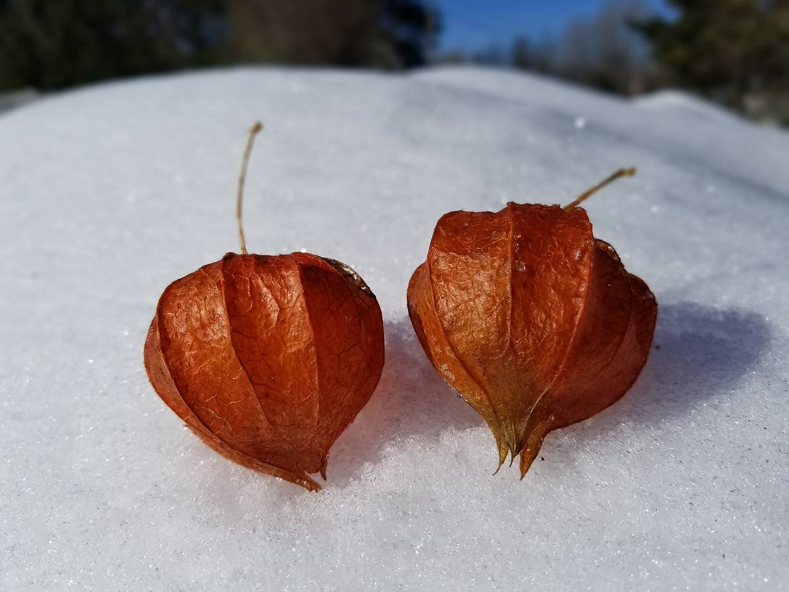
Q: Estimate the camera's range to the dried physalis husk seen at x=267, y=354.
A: 12.3 centimeters.
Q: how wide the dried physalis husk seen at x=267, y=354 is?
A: 3.8 centimeters.
